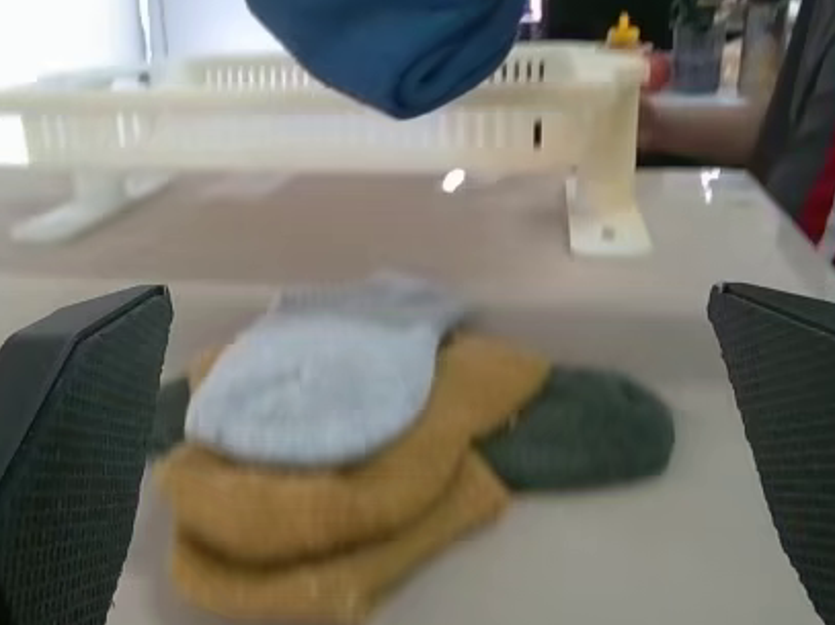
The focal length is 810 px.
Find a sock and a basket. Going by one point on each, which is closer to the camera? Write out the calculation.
Sock: pixel (321, 384), depth ~ 27.8 cm
Basket: pixel (554, 111), depth ~ 39.3 cm
Comparison: 27.8 < 39.3
Closer: sock
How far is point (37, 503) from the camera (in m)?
0.064
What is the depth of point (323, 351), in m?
0.305
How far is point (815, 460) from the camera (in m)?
0.079
